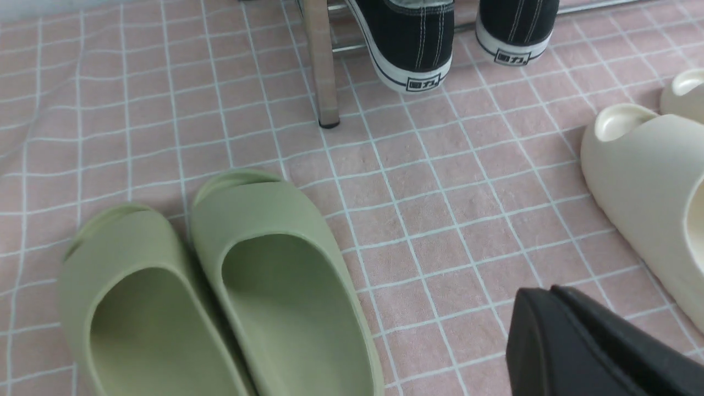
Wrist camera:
**Compare the depth of the rack post at (322, 65) and pixel (69, 27); which is closer to the camera? Tell me briefly.**
The rack post at (322, 65), I think.

**Along the viewing direction, how far away is pixel (407, 55)? Tell me briefly.**
About 41.2 cm.

**For this image, determine the depth of pixel (613, 203). Tell me briefly.**
44.2 cm from the camera.

**What depth does the camera see pixel (610, 45) at? Tell me briefly.**
Depth: 58.3 cm.

**Camera-wise, pixel (273, 180) or pixel (494, 348), which is closer? Tell me briefly.**
Pixel (494, 348) is the nearer one.

**Along the viewing direction, how far away is pixel (39, 255)? Tell me briefly.**
About 44.4 cm.

